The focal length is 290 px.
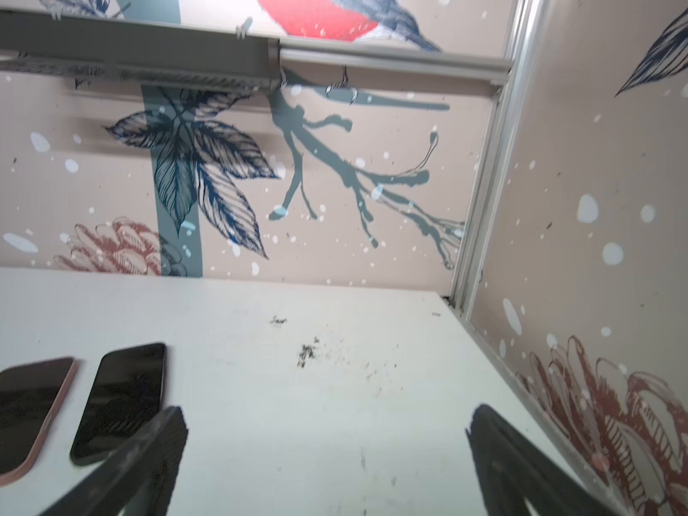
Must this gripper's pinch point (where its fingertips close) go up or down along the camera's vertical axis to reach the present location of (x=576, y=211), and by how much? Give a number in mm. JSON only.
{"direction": "up", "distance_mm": 105}

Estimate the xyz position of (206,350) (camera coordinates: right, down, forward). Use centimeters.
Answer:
(-19.9, 12.5, 40.9)

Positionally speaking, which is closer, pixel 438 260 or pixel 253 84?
pixel 253 84

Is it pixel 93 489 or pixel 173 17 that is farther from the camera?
pixel 173 17

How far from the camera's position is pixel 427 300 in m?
0.616

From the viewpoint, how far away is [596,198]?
1.190 feet

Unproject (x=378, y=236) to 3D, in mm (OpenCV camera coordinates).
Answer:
(72, -43, 624)

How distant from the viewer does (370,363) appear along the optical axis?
1.392 feet

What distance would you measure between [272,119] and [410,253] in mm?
378

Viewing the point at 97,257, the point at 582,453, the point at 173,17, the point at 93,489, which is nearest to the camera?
the point at 93,489

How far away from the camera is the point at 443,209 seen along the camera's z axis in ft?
2.006

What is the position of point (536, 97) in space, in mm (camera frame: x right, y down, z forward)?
(299, -235, 466)

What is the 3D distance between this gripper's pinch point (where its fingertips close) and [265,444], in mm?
251

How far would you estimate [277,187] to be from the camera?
1.894ft

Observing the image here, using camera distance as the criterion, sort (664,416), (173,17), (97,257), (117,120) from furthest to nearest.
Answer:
1. (97,257)
2. (117,120)
3. (173,17)
4. (664,416)

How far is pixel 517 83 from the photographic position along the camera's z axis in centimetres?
49.7

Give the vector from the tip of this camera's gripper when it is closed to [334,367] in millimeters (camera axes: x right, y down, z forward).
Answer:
(-8, 95, 314)

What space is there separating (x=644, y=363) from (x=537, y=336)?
14.5cm

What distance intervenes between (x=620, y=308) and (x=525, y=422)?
16.0 cm

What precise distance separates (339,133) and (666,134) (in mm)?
426

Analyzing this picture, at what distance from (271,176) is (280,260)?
0.167 m

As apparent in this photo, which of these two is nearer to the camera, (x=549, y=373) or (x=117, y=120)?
(x=549, y=373)

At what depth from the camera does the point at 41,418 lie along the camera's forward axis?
27.7 centimetres

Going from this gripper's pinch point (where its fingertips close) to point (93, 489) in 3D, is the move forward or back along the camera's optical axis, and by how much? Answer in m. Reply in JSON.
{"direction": "back", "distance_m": 0.036}

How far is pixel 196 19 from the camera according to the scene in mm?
471

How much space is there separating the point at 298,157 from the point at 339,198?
0.363 ft

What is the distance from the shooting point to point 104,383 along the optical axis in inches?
12.85
